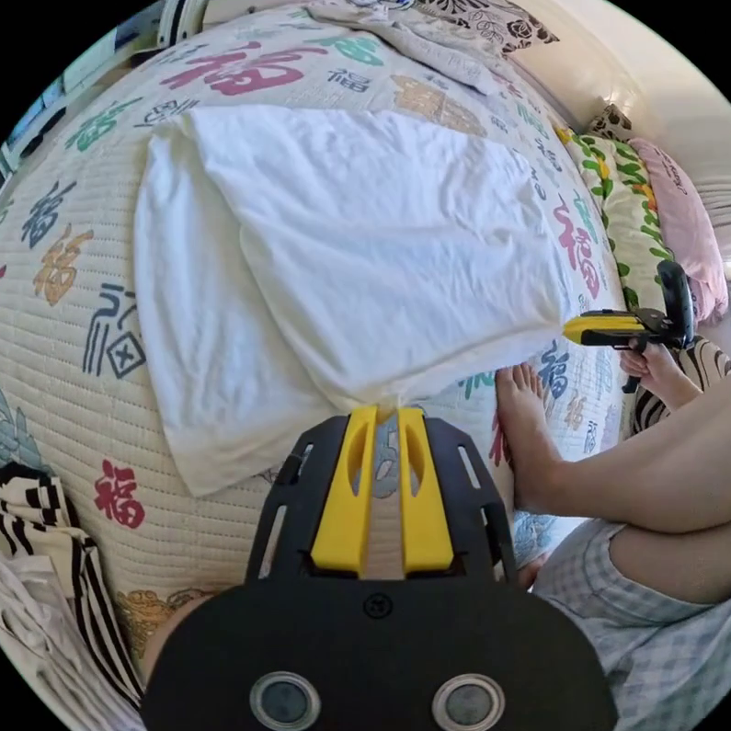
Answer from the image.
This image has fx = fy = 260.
### When you look at this photo, can you tell me which of the two, the point at (513, 254) or the point at (439, 294), is positioned farther away from the camera that took it? Tell me briefly.
The point at (513, 254) is further away.

### Compare the depth of the point at (612, 426) and the point at (258, 279). Which is farther? Tell me briefly.
Probably the point at (612, 426).

### Which one is closer up, the point at (505, 404) or the point at (361, 201)? Tell me briefly.
The point at (361, 201) is nearer.

### For this image, determine the depth of the point at (317, 320). Tell me briefly.
0.198 metres from the camera.

### Based on this photo, what's the distance between the point at (513, 254) and the point at (317, 320)? Tell me briefly.
approx 0.284 metres

### What is the Euclidean distance between the point at (612, 426) and the point at (505, 404)? Tell me briefly.
About 0.516 metres, straight-line.

